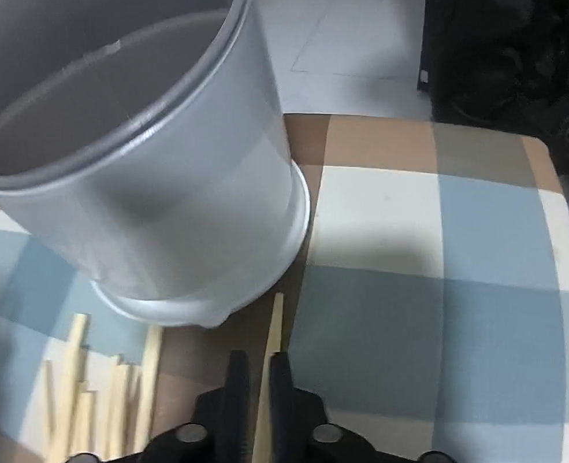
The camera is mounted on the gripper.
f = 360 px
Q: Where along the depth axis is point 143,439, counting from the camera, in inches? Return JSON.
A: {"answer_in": 4.4}
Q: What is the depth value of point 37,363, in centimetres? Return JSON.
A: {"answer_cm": 13.7}
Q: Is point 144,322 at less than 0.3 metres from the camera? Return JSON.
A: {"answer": true}
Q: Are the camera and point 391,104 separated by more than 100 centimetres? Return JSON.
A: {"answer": false}
